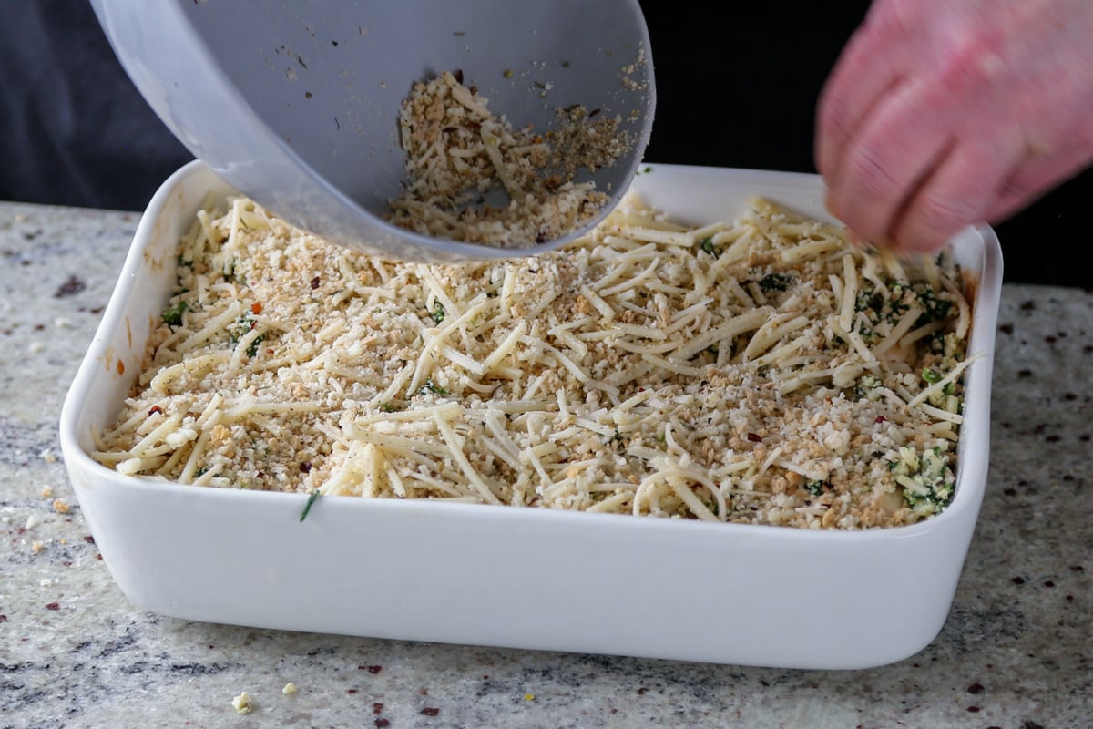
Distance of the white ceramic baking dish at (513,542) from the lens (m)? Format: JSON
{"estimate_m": 0.688}

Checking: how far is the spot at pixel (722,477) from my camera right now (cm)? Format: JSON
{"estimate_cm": 71.9}

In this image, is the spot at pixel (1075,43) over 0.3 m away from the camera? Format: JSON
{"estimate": true}

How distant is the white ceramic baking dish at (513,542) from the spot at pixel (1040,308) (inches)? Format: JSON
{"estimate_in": 13.7}

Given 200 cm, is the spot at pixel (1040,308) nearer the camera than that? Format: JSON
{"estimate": true}

